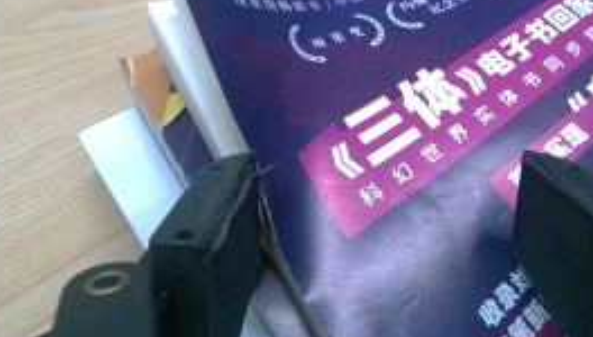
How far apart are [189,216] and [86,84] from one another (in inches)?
4.79

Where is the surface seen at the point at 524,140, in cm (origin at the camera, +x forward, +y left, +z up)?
(10.7, -5.2, 0.6)

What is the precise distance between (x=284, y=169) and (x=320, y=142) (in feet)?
0.036

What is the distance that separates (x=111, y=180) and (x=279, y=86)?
5.1 centimetres

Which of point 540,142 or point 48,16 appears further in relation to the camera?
point 48,16

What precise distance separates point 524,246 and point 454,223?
0.014 metres

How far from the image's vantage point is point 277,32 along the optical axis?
0.128 meters

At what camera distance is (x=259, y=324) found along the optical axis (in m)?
0.102

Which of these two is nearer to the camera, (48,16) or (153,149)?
(153,149)

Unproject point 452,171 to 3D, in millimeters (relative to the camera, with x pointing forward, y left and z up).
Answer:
(101, -33, -1)

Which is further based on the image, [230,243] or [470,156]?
[470,156]

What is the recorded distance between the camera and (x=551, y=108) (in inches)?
4.51

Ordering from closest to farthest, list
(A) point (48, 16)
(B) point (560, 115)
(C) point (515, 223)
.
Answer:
(C) point (515, 223), (B) point (560, 115), (A) point (48, 16)

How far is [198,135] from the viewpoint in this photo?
0.118m

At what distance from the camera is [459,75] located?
12.4 cm

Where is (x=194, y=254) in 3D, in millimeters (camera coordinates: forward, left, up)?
(69, 14, -12)

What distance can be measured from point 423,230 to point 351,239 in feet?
0.047

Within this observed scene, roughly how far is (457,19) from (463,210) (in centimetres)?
7.2

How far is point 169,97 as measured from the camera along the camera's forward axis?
5.03 inches

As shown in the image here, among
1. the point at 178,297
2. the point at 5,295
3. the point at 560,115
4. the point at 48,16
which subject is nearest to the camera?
the point at 178,297

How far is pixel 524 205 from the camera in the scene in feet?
0.290

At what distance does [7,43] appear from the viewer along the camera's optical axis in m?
0.190

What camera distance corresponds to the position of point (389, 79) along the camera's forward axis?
0.123 metres
